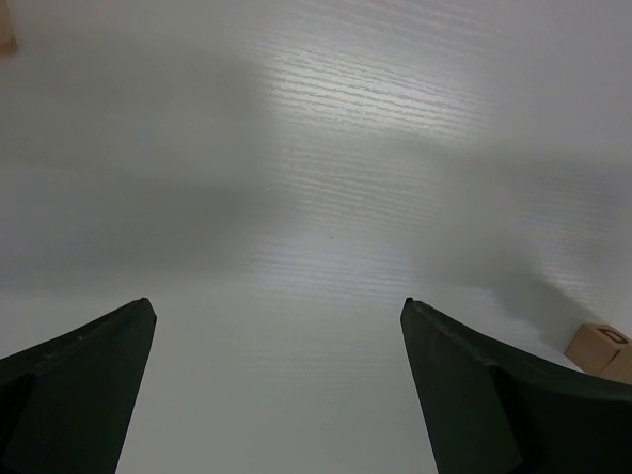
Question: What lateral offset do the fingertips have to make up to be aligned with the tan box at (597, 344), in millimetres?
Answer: 224 mm to the right

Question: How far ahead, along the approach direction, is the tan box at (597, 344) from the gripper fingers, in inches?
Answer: 2.3 in

